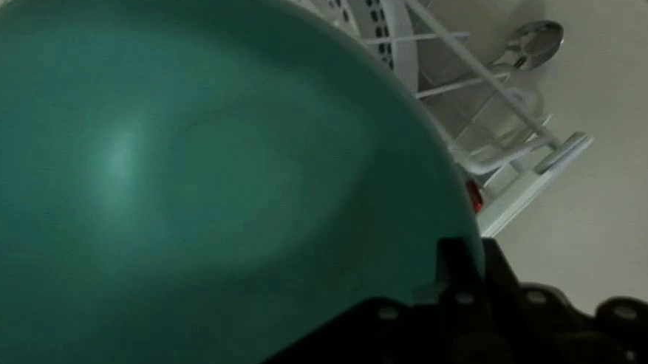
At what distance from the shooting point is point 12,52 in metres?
0.166

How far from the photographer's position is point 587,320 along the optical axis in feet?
0.391

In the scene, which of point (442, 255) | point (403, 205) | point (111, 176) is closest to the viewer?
point (442, 255)

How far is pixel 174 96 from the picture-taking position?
19.6 cm

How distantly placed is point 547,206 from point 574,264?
5.3 centimetres

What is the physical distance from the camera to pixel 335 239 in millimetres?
214

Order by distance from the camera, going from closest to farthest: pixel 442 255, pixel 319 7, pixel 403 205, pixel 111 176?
pixel 442 255
pixel 403 205
pixel 111 176
pixel 319 7

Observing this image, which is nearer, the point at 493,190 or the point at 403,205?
the point at 403,205

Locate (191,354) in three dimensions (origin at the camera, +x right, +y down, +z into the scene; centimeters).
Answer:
(-5.4, 7.0, 22.0)

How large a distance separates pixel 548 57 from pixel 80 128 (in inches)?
12.69

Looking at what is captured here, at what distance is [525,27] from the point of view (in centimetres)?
39.8

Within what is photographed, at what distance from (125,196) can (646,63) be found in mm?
340

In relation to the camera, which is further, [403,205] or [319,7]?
[319,7]

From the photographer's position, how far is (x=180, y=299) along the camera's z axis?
227 millimetres

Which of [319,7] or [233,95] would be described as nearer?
[233,95]

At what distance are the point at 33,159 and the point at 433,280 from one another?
0.475ft

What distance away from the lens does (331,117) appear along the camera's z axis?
0.612ft

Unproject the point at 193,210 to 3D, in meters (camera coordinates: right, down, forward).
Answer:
(-0.052, 0.012, 0.224)

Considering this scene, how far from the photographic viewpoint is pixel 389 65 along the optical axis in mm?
427

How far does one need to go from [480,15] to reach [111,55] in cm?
32.4

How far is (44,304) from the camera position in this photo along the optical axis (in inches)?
8.20

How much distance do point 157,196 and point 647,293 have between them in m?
0.368

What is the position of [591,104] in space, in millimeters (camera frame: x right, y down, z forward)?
(196, -57, 388)
